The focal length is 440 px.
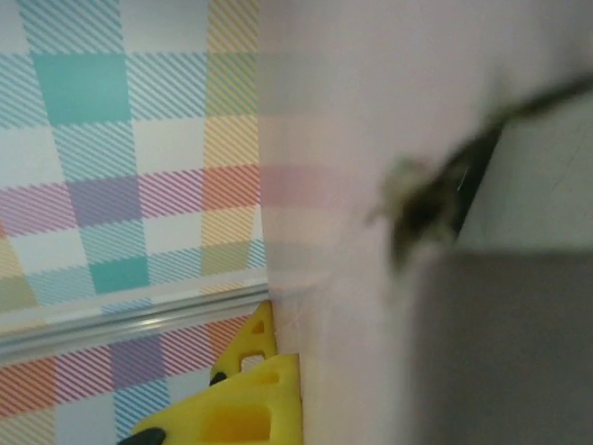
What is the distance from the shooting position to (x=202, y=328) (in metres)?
0.847

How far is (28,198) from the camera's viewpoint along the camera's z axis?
55.9cm

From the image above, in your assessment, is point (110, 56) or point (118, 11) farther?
point (110, 56)

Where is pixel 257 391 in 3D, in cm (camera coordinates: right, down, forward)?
(-0.7, 2.9, 7.6)

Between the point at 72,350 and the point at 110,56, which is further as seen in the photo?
the point at 72,350

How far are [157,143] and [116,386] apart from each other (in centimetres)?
44.2

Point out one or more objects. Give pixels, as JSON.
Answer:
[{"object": "pink paper", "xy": [338, 166]}]

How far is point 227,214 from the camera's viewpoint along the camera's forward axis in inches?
27.78

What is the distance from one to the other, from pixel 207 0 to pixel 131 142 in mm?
199

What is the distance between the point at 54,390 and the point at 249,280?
1.233 ft

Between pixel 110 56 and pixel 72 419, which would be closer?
pixel 110 56

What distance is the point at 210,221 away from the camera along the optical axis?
70.7cm

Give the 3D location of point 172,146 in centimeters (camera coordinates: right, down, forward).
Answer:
(-16.2, -9.9, 57.4)

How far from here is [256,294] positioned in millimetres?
893

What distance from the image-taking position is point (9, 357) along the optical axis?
2.437 ft

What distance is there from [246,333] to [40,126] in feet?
1.473

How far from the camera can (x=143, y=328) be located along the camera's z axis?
32.14 inches

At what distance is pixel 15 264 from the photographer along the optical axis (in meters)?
0.636
